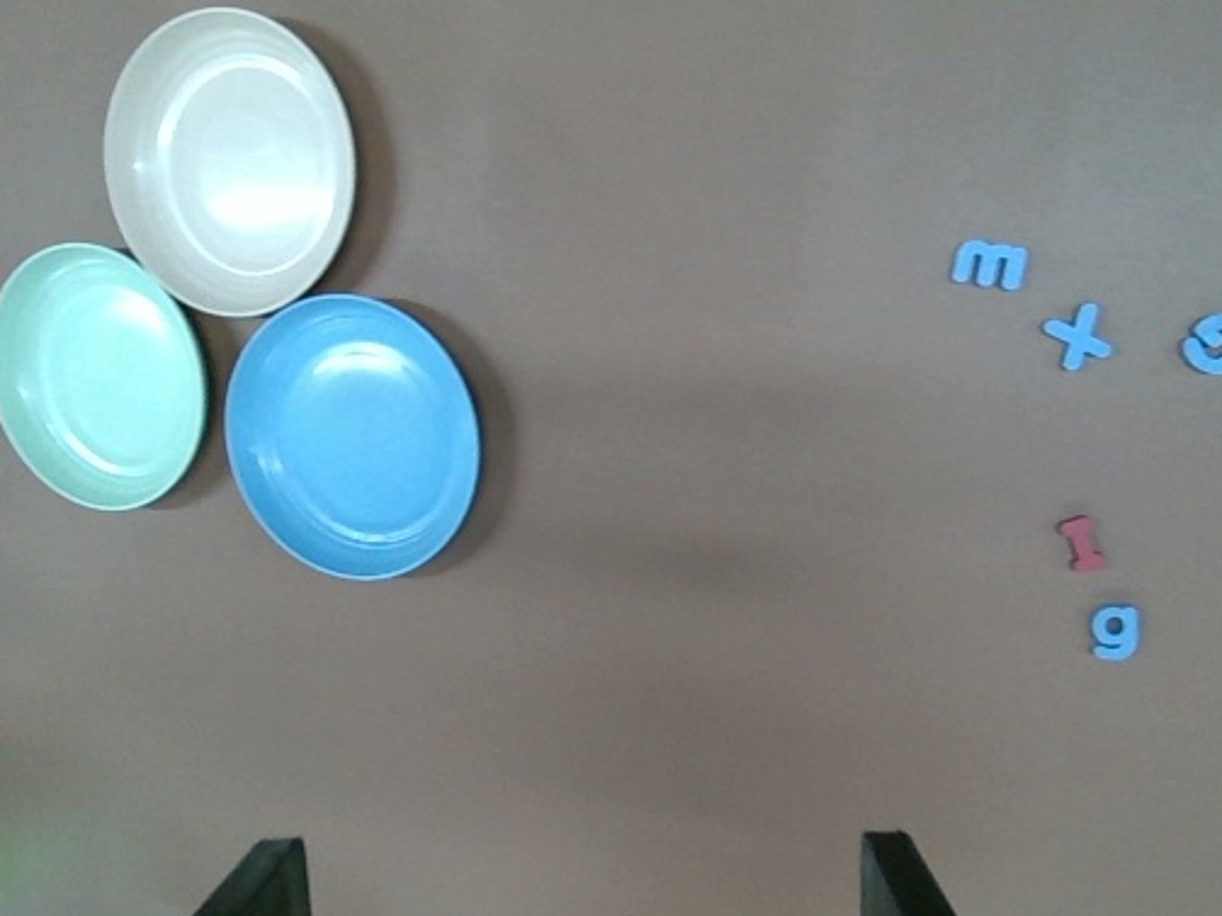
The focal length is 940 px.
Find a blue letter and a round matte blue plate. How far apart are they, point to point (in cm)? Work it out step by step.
Blue letter: at (980, 261), depth ≈ 53.2 cm
Round matte blue plate: at (355, 443), depth ≈ 66.7 cm
Difference across the image ≈ 40.7 cm
Depth difference = 66.7 - 53.2 = 13.5 cm
Straight-line distance = sqrt(difference across the image^2 + depth difference^2) = sqrt(40.7^2 + 13.5^2) = 42.9 cm
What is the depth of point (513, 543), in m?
0.654
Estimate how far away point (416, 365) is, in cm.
63.7
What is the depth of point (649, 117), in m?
0.568
